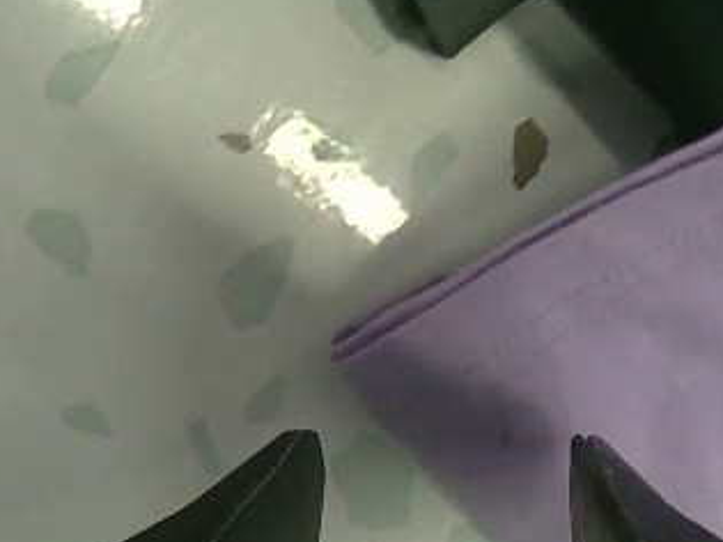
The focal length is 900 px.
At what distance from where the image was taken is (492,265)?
0.146m

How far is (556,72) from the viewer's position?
0.163 metres

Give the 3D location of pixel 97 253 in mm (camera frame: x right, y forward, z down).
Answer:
(-41, 150, -3)

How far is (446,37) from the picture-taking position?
0.147 meters

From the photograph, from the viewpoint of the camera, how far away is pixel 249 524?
0.345ft

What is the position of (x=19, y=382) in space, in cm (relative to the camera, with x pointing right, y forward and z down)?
(-5.4, 15.0, 1.8)

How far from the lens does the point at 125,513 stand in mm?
158

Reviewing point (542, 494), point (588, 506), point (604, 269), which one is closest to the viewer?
point (588, 506)

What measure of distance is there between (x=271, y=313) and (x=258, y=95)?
3.7 cm

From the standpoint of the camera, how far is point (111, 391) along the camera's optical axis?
15.4 centimetres

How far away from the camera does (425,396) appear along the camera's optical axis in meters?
0.158

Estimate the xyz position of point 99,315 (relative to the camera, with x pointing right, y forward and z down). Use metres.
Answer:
(-0.042, 0.152, 0.007)

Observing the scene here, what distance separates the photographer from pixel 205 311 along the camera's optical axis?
0.510 feet

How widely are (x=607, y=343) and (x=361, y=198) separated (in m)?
0.050

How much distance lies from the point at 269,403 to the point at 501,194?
5.6cm

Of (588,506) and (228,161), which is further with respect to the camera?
(228,161)

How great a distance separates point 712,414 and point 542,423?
0.037 m

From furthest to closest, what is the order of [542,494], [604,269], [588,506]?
[542,494] > [604,269] > [588,506]

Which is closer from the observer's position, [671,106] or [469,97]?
[671,106]

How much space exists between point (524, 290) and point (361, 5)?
5.5cm

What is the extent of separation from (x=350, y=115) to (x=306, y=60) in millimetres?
11

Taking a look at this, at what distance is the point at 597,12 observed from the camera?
135mm
